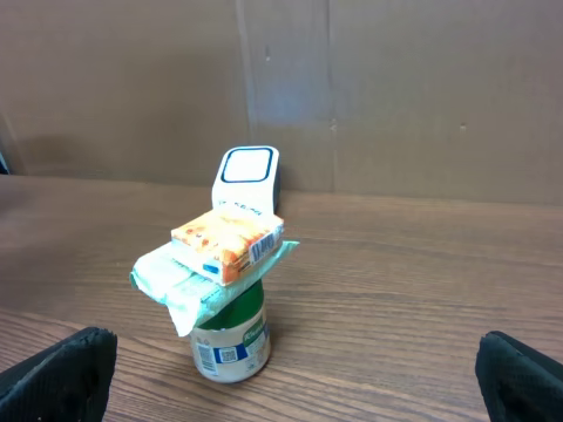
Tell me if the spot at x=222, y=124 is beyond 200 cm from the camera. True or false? False
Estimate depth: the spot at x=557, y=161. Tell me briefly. Maybe 50.7 cm.
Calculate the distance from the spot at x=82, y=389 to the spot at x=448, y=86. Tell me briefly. Best guess: 55.8 cm.
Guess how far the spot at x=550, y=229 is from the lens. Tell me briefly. 48.1 cm, roughly.
